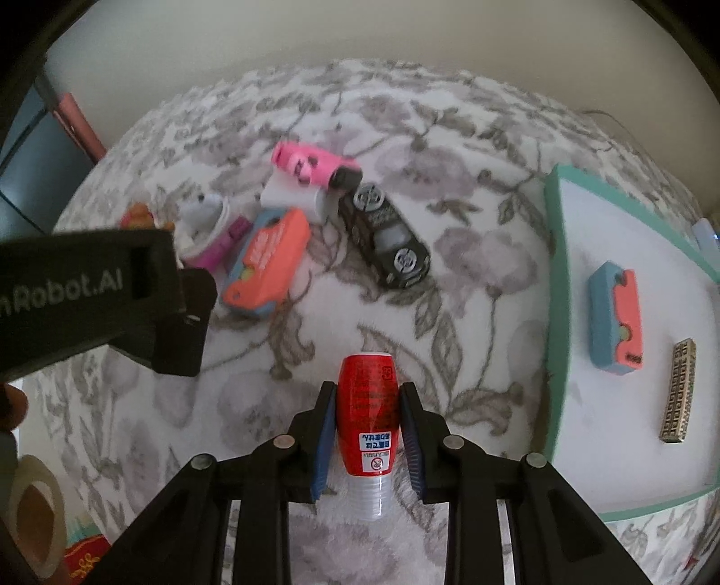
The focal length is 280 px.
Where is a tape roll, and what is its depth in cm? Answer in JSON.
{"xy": [283, 191], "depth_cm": 15.8}
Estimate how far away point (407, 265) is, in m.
0.14
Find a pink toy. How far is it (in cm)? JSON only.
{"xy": [313, 165], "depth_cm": 13.8}
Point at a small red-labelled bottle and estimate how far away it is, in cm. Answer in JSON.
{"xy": [368, 394], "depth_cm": 10.6}
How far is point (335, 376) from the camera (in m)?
0.14
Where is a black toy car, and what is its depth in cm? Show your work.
Pixel: (398, 258)
Edge pixels: (360, 251), (405, 223)
Size in pixels = √((405 − 360)² + (251 − 223)²) = 53 px
Physical size ≈ 3.0 cm
Distance from the camera = focal length × physical size / size in pixels = 280 × 3.0 / 53 = 15.8 cm
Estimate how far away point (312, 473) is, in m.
0.07
